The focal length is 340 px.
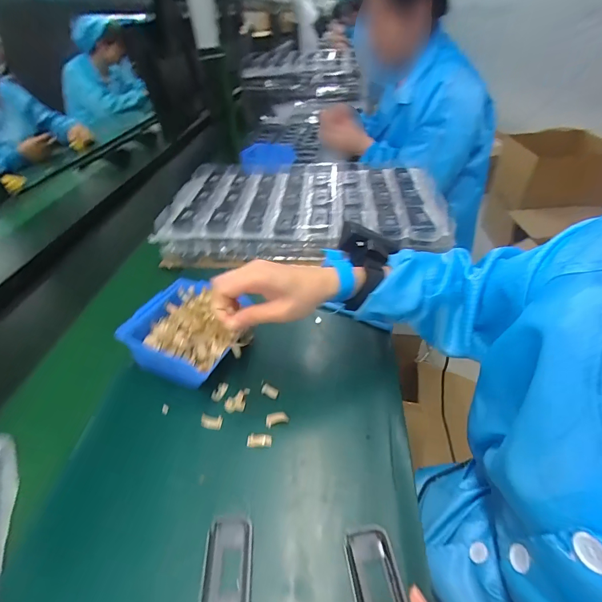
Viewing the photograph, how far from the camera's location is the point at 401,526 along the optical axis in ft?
0.989

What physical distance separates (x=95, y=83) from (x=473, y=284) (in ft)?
8.543

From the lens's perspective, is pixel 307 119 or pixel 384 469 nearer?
pixel 384 469

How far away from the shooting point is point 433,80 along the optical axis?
71.1 centimetres

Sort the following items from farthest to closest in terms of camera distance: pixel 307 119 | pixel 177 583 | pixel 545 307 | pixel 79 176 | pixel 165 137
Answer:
1. pixel 307 119
2. pixel 165 137
3. pixel 79 176
4. pixel 177 583
5. pixel 545 307

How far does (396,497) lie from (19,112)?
190.0 cm

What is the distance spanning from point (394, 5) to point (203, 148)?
60.1 centimetres

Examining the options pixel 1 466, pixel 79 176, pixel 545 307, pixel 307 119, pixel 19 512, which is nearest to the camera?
pixel 545 307

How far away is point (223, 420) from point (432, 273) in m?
0.293

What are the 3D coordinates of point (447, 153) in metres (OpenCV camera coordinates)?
(0.344, -0.345, 0.810)

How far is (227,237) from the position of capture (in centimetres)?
60.3

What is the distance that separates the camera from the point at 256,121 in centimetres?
141.8

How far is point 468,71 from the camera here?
686 mm

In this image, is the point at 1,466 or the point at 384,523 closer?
the point at 384,523

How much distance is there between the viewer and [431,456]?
2.664 feet

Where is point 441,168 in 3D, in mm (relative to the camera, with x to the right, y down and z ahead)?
(338, -317, 827)

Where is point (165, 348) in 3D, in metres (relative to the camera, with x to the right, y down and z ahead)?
(-0.165, 0.058, 0.420)

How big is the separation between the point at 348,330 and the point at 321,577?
282 mm

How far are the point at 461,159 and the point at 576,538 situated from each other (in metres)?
0.825

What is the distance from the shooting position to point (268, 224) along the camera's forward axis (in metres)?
0.630

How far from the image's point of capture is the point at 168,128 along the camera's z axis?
1241 millimetres

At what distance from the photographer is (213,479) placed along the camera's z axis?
0.348 metres

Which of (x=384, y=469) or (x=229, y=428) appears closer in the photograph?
(x=384, y=469)
